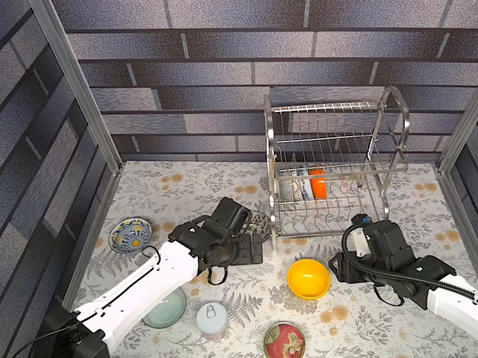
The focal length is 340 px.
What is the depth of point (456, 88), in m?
1.053
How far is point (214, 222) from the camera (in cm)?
63.6
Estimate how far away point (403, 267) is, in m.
0.631
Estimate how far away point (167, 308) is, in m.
0.887
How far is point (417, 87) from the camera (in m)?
1.054
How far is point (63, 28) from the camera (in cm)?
89.4
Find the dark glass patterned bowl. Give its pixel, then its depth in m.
(287, 186), 1.006 m
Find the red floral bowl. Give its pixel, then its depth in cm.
(284, 344), 80.6 cm
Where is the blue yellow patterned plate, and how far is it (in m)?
(130, 236), 1.028 m
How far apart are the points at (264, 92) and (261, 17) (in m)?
0.221
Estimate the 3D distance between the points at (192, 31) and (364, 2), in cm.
44.8
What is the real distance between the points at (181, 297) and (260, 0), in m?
0.775
